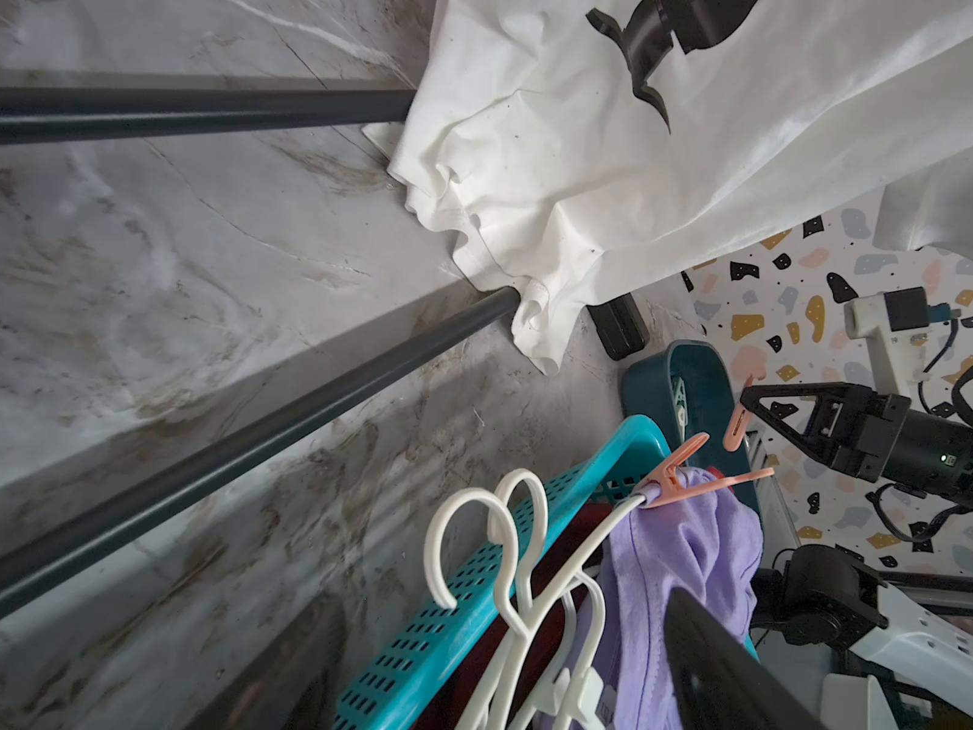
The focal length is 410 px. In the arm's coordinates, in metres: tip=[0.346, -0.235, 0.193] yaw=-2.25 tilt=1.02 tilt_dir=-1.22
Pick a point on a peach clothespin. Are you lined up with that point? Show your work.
Peach clothespin: at (672, 493)
Spot straight below the gripper: (296, 573)
Gap right in the picture ≈ 0.164 m
Gap up in the picture ≈ 0.039 m
Picture right, in the arm's axes = (cos(yaw), sin(yaw)) = (cos(-2.25), sin(-2.25)) = (-0.628, -0.778)
Picture up, in the arm's axes = (-sin(yaw), cos(yaw)) = (0.778, -0.628)
Move = gap right × picture right + gap up × picture up = 0.164 × (-0.628, -0.778) + 0.039 × (0.778, -0.628) = (-0.073, -0.152) m
New position = tip + move = (0.346, -0.235) + (-0.073, -0.152) = (0.273, -0.387) m
Length of the move = √((-0.073)² + (-0.152)²) = 0.169 m
Lined up (within 0.02 m)? 0.169 ≥ 0.02, so no
